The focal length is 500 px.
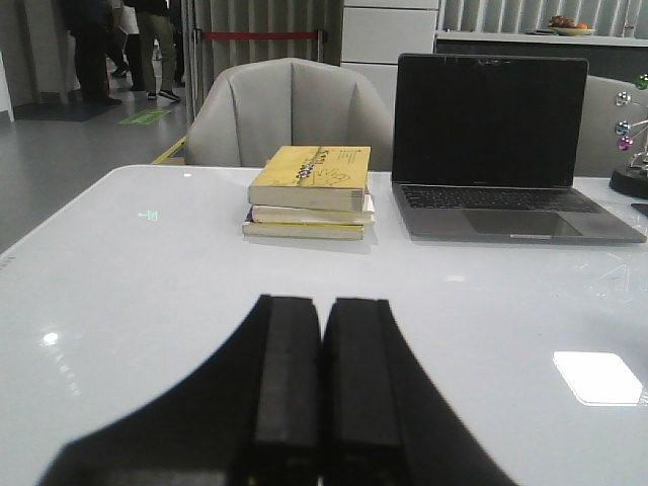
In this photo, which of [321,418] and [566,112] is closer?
[321,418]

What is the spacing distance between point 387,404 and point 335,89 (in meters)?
1.122

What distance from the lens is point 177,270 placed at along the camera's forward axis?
542 mm

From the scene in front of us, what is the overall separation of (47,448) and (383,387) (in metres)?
0.323

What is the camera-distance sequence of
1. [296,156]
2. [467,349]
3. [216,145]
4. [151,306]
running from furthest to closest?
[216,145]
[296,156]
[151,306]
[467,349]

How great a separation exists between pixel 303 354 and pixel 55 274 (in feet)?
1.689

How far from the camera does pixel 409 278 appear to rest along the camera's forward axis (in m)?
0.541

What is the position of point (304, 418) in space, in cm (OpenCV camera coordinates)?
(-0.3, 3.1, 7.8)

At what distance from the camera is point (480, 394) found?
377 mm

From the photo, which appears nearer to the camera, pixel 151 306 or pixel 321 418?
pixel 321 418

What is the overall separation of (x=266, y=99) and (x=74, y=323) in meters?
0.796

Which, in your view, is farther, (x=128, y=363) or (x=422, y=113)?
(x=422, y=113)

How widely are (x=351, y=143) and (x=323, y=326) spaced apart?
2.461 feet

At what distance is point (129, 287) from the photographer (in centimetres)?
50.7

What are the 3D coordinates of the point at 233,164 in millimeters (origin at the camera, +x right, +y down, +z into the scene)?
(-206, -126, 1115)

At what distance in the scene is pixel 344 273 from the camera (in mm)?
547

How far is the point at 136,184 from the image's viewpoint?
0.803 metres

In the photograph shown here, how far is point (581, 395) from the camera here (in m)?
0.381

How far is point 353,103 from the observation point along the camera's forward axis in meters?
1.140

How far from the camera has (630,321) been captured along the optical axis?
18.73 inches

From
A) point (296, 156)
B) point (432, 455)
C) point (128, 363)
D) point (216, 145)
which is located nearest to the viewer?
point (432, 455)

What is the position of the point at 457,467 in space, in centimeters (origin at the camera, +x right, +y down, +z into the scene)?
(1.8, 3.4, 6.9)

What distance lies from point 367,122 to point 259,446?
1.079m
